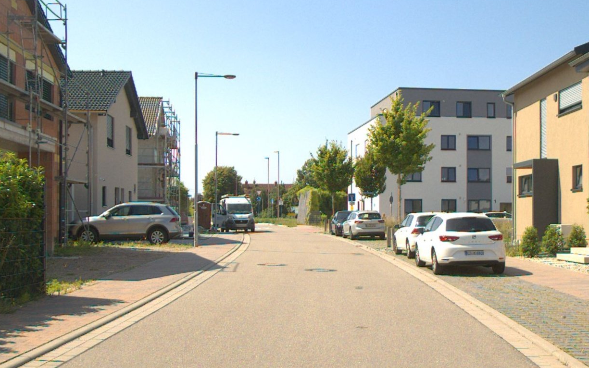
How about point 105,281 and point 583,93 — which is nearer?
point 105,281

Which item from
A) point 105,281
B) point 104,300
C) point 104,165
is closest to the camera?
point 104,300

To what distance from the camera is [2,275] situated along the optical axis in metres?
11.3

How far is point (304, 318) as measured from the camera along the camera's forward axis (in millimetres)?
11112

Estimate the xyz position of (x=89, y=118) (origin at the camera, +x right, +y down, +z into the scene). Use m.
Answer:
(-8.56, -2.59, 32.87)

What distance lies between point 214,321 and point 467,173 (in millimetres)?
63814

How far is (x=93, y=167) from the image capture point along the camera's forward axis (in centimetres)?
3327

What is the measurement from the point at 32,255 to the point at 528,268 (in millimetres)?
12607

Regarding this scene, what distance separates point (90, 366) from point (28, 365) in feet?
1.88

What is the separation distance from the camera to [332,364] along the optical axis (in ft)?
25.4

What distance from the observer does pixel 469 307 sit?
12755 mm

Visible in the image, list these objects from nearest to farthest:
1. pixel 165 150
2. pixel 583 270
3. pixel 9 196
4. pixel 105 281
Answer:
pixel 9 196 → pixel 105 281 → pixel 583 270 → pixel 165 150

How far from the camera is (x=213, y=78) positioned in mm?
30418

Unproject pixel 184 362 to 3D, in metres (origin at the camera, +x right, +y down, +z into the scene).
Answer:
(-1.08, 1.69, 7.70)

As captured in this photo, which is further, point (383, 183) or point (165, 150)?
point (383, 183)

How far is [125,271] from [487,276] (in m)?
8.38

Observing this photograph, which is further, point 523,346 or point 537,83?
point 537,83

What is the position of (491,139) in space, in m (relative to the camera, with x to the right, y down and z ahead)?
(18.41, -3.99, 72.19)

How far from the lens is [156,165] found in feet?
161

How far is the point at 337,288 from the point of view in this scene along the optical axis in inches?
604

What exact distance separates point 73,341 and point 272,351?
7.48 ft

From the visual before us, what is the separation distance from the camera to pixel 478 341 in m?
9.26

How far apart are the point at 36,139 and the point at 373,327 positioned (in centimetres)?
1411
